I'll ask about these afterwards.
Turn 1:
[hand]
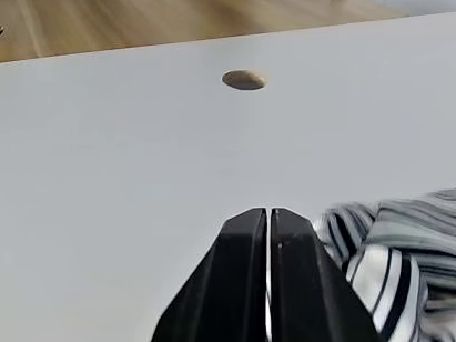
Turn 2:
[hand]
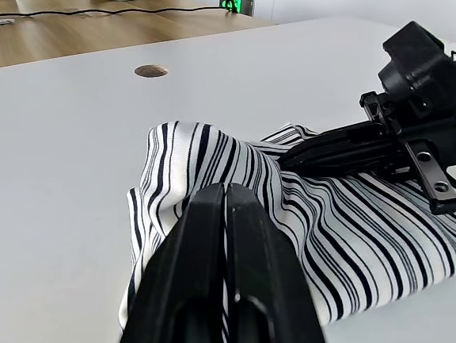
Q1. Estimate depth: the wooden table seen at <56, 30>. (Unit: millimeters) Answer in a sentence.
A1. The depth at the wooden table seen at <56, 30> is 493 mm.

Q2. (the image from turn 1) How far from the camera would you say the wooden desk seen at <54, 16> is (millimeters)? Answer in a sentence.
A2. The distance between the lens and the wooden desk seen at <54, 16> is 499 mm.

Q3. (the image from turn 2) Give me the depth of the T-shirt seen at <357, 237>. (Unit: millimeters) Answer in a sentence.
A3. The T-shirt seen at <357, 237> has a depth from the camera of 154 mm.

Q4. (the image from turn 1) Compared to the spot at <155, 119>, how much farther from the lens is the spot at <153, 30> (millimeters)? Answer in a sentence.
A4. Taking the spot at <155, 119> as the reference, the spot at <153, 30> is farther away by 178 mm.

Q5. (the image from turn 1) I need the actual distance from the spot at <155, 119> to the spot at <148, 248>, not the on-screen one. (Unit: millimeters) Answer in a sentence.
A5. Measured in 3D, the distance from the spot at <155, 119> to the spot at <148, 248> is 139 mm.

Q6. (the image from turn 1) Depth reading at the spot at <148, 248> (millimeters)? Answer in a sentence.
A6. The camera sees the spot at <148, 248> at a depth of 205 mm.

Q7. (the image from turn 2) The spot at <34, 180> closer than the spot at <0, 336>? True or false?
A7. false

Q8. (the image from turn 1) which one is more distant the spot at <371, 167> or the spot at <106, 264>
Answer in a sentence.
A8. Between the spot at <106, 264> and the spot at <371, 167>, the one that lies farther from the camera is the spot at <371, 167>.

